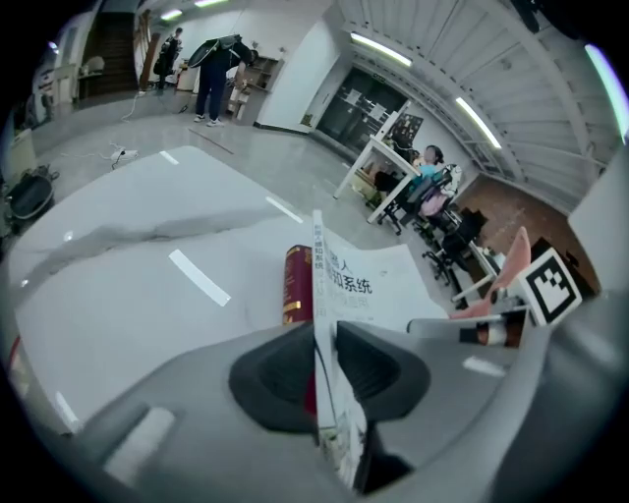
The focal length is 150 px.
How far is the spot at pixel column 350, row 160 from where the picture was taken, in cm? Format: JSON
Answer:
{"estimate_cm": 420.1}
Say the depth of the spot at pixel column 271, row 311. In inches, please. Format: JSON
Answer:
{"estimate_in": 6.0}
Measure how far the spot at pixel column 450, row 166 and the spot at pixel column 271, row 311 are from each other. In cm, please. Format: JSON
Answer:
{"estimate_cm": 224.5}
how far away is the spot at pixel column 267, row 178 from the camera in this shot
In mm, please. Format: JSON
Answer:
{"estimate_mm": 1292}
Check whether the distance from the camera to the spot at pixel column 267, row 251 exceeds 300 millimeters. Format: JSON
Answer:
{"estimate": false}
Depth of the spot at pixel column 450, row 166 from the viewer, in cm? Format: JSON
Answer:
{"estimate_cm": 130.7}
